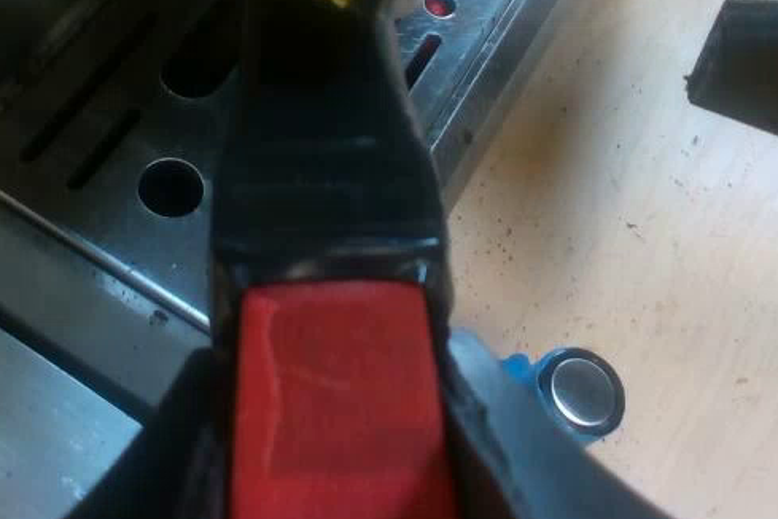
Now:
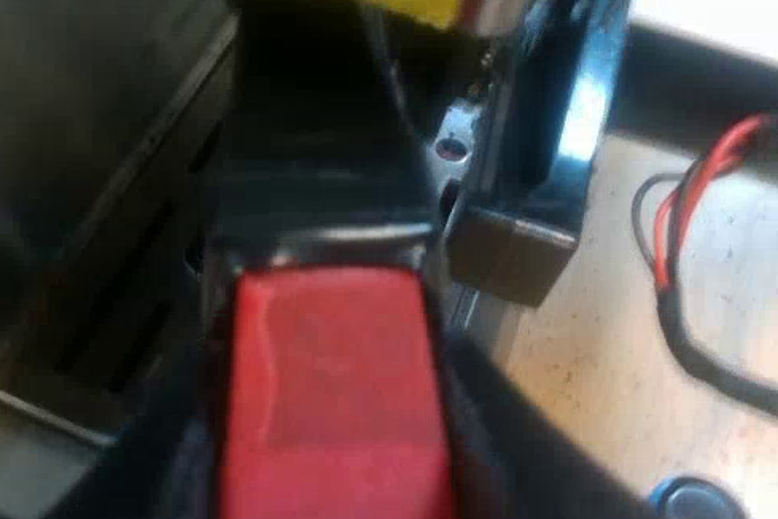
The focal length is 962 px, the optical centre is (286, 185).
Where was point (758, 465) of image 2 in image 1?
[658, 340]
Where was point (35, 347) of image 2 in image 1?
[5, 134]
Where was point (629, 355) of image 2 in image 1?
[568, 222]
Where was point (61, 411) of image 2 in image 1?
[21, 198]
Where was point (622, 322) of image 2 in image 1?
[571, 189]
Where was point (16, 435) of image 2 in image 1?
out of view
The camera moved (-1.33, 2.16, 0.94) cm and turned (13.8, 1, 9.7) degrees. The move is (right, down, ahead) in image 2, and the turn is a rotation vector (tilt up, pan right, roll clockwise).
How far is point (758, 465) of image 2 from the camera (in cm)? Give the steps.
In image 1: (658, 340)
Lens distortion: small
With the camera's turn undone = (658, 340) rotated by (-13.8, -1, -9.7) degrees = (704, 519)
Disparity in x = 704 - 758 = -54 px
Pixels from centre = 704 - 286 = 418 px
Depth = (focal length × move right - pixels from centre × move ahead) / disparity = (962 × (-1.33) - 418 × 0.94) / (-54) = (-1279.46 - 392.92) / (-54) = -1672.38 / (-54) = 31.0 cm
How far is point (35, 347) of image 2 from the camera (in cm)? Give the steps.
In image 1: (5, 134)
Lens distortion: small
With the camera's turn undone = (5, 134) rotated by (-13.8, -1, -9.7) degrees = (-5, 419)
Disparity in y = 419 - 347 = 72 px
Pixels from centre = 419 - 185 = 234 px
Depth = (focal length × move down - pixels from centre × move ahead) / disparity = (962 × 2.16 - 234 × 0.94) / 72 = (2077.92 - 219.96) / 72 = 1857.96 / 72 = 25.8 cm
